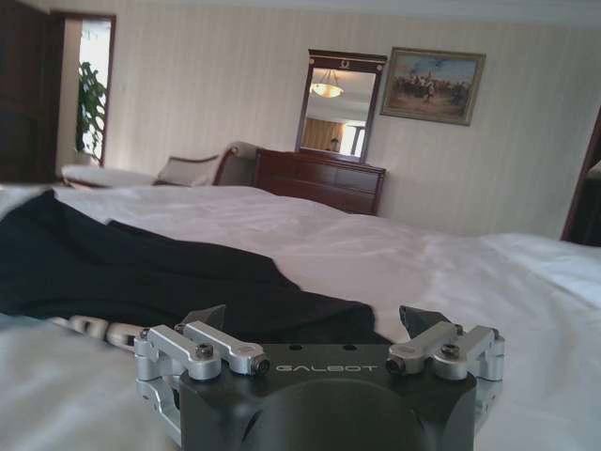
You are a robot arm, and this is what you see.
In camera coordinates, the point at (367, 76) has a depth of 3.45 m.
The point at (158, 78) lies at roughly 4.07 m from the camera.
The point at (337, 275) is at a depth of 0.60 m.
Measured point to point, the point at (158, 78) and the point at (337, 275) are 4.21 m apart.
